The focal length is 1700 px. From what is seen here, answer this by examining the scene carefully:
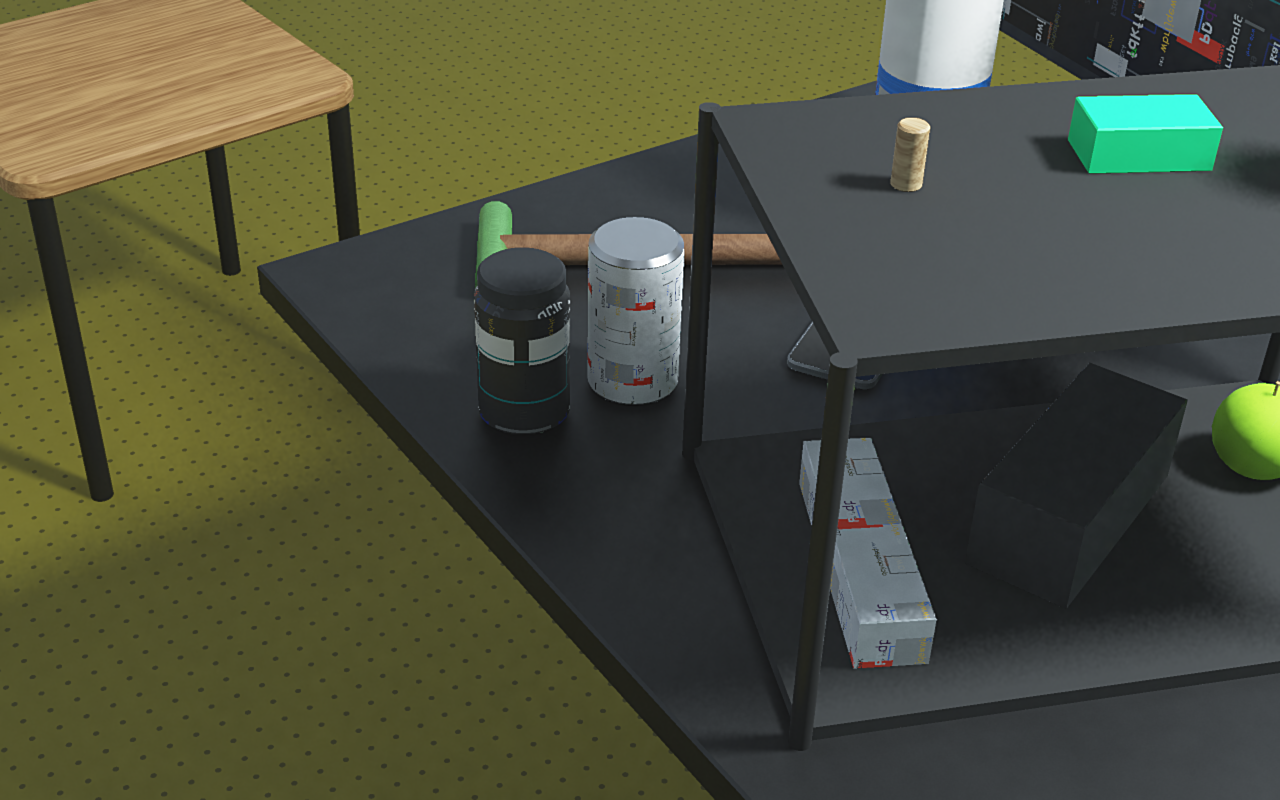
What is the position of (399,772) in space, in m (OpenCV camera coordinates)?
(-0.253, 0.392, 1.789)

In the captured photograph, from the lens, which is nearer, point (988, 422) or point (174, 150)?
point (988, 422)

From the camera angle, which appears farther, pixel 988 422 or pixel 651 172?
pixel 651 172

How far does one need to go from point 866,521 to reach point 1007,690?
134mm

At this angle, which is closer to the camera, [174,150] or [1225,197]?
[1225,197]

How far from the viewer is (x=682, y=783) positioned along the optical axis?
178.7cm

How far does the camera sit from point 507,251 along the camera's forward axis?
3.791 feet

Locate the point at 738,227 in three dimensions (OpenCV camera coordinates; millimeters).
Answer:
(83, -145, 1426)

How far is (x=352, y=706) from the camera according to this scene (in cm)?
186.3

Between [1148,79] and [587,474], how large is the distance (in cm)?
44.3

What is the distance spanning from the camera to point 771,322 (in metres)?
1.31

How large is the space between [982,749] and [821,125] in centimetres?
37.2

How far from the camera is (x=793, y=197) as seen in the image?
36.75 inches

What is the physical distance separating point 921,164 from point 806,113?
10.8 centimetres

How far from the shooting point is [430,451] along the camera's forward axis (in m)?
1.17

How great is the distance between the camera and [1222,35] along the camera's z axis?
1231 mm

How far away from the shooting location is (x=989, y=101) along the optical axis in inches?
40.73
